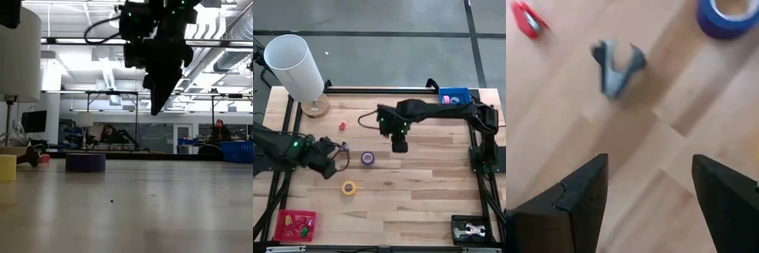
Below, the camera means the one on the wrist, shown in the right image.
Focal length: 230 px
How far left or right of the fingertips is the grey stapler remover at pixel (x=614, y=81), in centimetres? Left: 2.7 cm
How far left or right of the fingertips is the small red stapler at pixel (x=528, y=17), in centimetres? Left: 11.9 cm
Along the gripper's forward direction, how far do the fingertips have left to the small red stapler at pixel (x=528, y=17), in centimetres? 16.9 cm
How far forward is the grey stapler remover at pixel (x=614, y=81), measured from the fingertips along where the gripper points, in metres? 0.133 m
